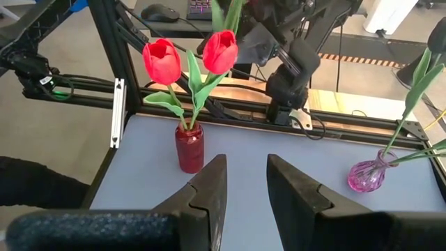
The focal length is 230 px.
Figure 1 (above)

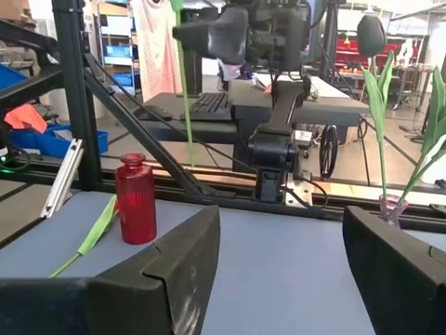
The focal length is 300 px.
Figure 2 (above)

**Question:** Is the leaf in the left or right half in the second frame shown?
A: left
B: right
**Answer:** B

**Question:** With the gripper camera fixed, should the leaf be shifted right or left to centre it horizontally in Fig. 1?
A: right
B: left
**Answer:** B

